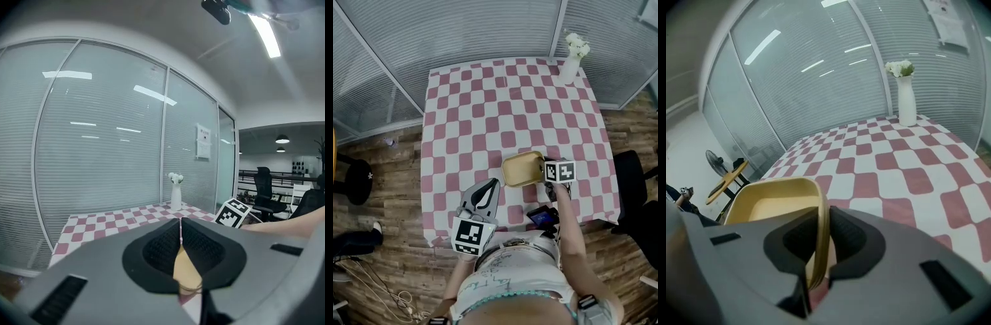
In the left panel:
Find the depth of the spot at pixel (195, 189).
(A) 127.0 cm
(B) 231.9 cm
A
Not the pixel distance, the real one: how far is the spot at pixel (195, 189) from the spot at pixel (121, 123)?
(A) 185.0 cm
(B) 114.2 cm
B
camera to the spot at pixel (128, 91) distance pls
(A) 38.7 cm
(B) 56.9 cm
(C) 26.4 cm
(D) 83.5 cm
D
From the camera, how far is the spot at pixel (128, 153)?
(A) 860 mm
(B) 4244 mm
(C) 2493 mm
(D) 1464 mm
A
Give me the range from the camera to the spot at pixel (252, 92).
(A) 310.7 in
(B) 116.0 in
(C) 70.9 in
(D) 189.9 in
C
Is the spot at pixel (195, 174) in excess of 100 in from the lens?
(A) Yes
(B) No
B
